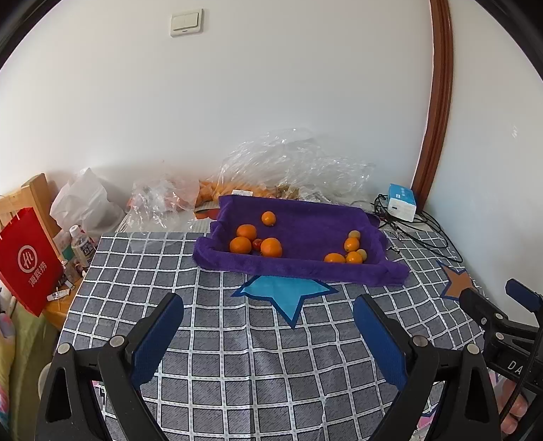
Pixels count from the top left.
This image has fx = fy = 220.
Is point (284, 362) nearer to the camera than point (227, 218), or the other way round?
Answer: Point (284, 362).
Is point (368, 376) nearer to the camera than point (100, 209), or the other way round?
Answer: Point (368, 376).
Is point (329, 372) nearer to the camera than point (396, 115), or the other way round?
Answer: Point (329, 372).
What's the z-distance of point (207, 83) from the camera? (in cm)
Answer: 48.0 cm.
